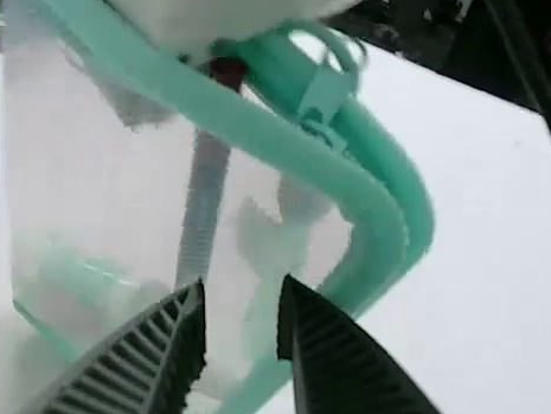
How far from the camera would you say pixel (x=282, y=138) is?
113 mm
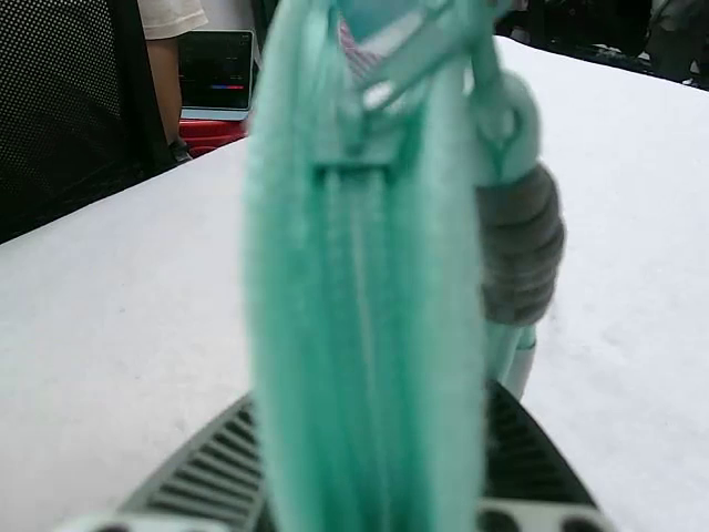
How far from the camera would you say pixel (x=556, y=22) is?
1674 mm
